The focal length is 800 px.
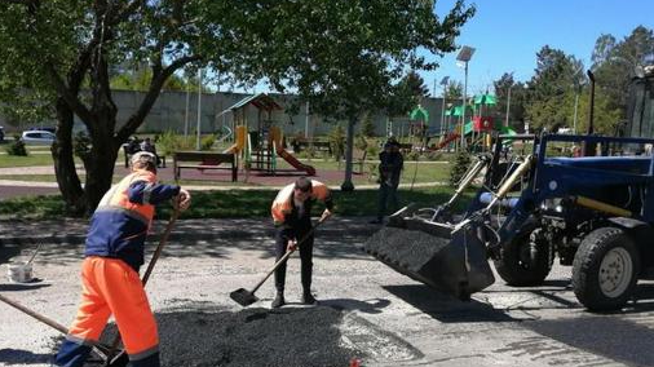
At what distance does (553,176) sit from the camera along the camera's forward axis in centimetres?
856

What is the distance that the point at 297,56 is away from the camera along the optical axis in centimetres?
1374

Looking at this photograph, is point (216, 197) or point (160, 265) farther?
point (216, 197)

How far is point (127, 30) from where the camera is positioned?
13.7 metres

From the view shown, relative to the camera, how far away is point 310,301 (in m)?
8.47

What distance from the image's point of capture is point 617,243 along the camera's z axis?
26.9 ft

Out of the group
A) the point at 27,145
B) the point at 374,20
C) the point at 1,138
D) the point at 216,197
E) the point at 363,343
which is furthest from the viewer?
the point at 1,138

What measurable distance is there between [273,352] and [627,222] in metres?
4.21

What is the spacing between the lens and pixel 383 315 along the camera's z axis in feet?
26.3

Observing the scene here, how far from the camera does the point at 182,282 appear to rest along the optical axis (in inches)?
381

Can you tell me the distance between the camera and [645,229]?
8.46 metres

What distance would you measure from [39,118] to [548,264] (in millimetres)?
12468

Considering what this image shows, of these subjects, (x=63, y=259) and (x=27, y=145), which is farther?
(x=27, y=145)

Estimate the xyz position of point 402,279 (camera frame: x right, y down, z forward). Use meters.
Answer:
(0.95, 1.21, 10.02)

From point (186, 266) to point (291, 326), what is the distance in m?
3.90

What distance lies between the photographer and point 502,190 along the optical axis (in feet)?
27.5

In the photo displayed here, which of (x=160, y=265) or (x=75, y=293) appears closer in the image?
(x=75, y=293)

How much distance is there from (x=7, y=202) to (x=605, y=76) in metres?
68.3

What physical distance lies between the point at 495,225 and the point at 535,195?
53cm

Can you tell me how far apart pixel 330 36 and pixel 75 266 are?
562 cm

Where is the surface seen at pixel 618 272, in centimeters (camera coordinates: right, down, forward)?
(305, 93, 832)

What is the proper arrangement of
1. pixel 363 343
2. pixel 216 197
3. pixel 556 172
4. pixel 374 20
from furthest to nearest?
1. pixel 216 197
2. pixel 374 20
3. pixel 556 172
4. pixel 363 343

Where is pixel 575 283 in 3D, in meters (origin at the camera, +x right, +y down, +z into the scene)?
(2.54, 1.02, 8.13)
